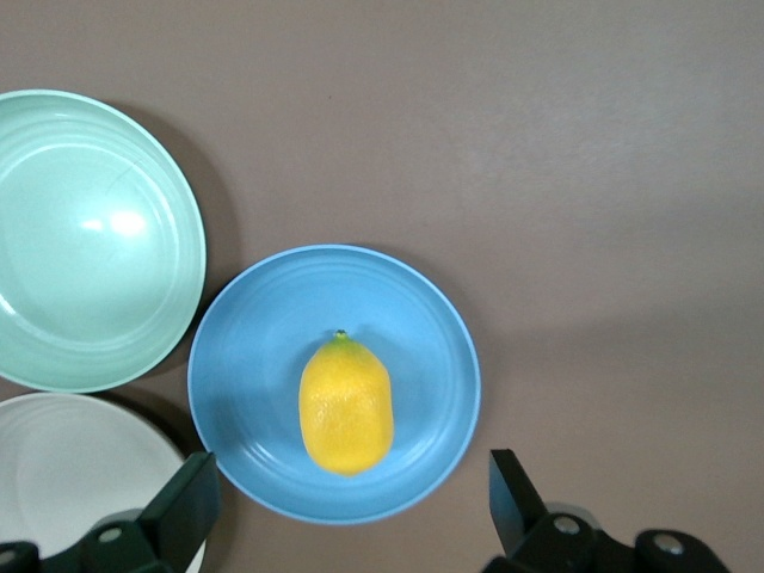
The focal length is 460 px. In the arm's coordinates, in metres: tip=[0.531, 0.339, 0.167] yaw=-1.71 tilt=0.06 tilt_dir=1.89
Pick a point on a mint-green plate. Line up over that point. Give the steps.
Mint-green plate: at (102, 233)
Spot straight below the gripper: (377, 350)
Gap right in the picture ≈ -0.192 m
Gap up in the picture ≈ 0.078 m
Picture right, in the arm's axes = (cos(yaw), sin(yaw)) = (cos(-1.71), sin(-1.71)) = (-0.139, -0.990)
Picture up, in the arm's axes = (-sin(yaw), cos(yaw)) = (0.990, -0.139)
Move = gap right × picture right + gap up × picture up = -0.192 × (-0.139, -0.990) + 0.078 × (0.990, -0.139) = (0.104, 0.179) m
Target = tip + move = (0.531, 0.339) + (0.104, 0.179) = (0.635, 0.518) m
Distance to move = √(0.104² + 0.179²) = 0.207 m
Lined up before moving (within 0.02 m)? 0.207 ≥ 0.02, so no
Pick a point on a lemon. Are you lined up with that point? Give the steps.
Lemon: at (346, 399)
Spot straight below the gripper: (377, 350)
Gap right in the picture ≈ -0.016 m
Gap up in the picture ≈ -0.019 m
Picture right, in the arm's axes = (cos(yaw), sin(yaw)) = (cos(-1.71), sin(-1.71)) = (-0.139, -0.990)
Picture up, in the arm's axes = (-sin(yaw), cos(yaw)) = (0.990, -0.139)
Move = gap right × picture right + gap up × picture up = -0.016 × (-0.139, -0.990) + (-0.019) × (0.990, -0.139) = (-0.017, 0.018) m
Target = tip + move = (0.531, 0.339) + (-0.017, 0.018) = (0.514, 0.357) m
Distance to move = √((-0.017)² + 0.018²) = 0.025 m
Lined up (within 0.02 m)? 0.025 ≥ 0.02, so no
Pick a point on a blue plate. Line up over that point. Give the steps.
Blue plate: at (260, 331)
Spot straight below the gripper: (377, 350)
Gap right in the picture ≈ -0.082 m
Gap up in the picture ≈ 0.009 m
Picture right, in the arm's axes = (cos(yaw), sin(yaw)) = (cos(-1.71), sin(-1.71)) = (-0.139, -0.990)
Picture up, in the arm's axes = (-sin(yaw), cos(yaw)) = (0.990, -0.139)
Move = gap right × picture right + gap up × picture up = -0.082 × (-0.139, -0.990) + 0.009 × (0.990, -0.139) = (0.020, 0.080) m
Target = tip + move = (0.531, 0.339) + (0.020, 0.080) = (0.551, 0.419) m
Distance to move = √(0.020² + 0.080²) = 0.082 m
Lined up before moving (within 0.02 m)? 0.082 ≥ 0.02, so no
